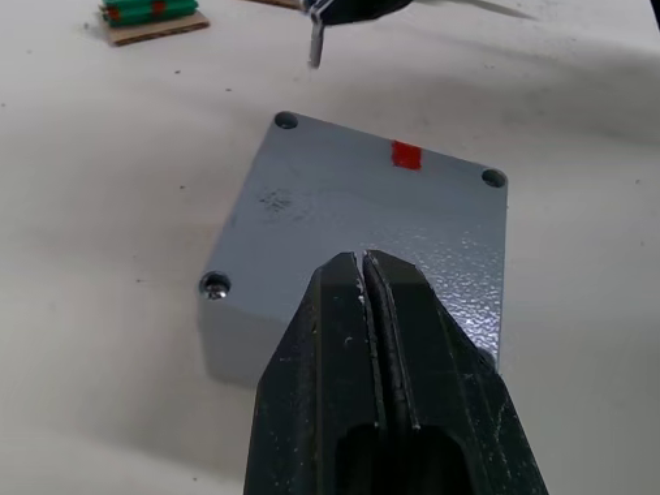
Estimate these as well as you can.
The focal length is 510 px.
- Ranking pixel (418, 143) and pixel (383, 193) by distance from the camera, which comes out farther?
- Pixel (418, 143) is further away.
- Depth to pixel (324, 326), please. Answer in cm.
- Around 6.9 centimeters.
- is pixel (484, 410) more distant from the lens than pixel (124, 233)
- No.
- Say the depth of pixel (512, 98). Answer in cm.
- Roughly 26.3 centimeters from the viewpoint.
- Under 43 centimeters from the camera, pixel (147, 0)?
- Yes.
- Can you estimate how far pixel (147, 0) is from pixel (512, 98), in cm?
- Close to 19.3 centimeters.
